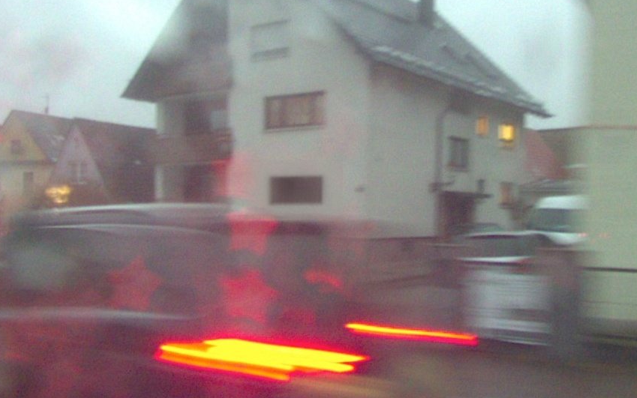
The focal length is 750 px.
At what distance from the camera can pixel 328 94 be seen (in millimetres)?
26841

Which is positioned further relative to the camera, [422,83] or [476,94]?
[476,94]

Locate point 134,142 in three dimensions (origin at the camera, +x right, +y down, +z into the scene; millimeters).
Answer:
(-10140, -2993, 40912)

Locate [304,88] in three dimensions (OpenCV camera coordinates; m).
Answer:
(-0.52, -3.94, 27.43)

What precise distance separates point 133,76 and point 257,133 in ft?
22.1

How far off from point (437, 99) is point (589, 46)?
65.2ft

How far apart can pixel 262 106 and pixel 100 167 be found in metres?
12.7

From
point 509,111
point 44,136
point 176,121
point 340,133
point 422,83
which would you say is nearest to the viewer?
point 340,133

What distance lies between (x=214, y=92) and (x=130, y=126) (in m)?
12.9

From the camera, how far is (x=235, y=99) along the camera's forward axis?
96.7ft

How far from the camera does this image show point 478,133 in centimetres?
3279

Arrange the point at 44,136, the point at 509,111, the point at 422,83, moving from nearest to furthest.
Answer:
the point at 422,83 → the point at 509,111 → the point at 44,136

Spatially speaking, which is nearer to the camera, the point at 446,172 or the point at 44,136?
the point at 446,172

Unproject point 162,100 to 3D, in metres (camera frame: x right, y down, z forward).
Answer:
(-6.78, -4.12, 32.26)

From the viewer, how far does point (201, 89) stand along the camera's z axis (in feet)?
99.9

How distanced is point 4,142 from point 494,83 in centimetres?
4256

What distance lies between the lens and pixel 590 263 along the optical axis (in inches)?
393

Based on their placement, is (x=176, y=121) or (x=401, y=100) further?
(x=176, y=121)

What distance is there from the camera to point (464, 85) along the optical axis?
96.8ft

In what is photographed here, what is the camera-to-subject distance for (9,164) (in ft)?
195

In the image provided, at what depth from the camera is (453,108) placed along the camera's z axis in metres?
31.7

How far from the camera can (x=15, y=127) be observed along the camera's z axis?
59797 millimetres

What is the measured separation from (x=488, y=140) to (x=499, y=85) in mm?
2799
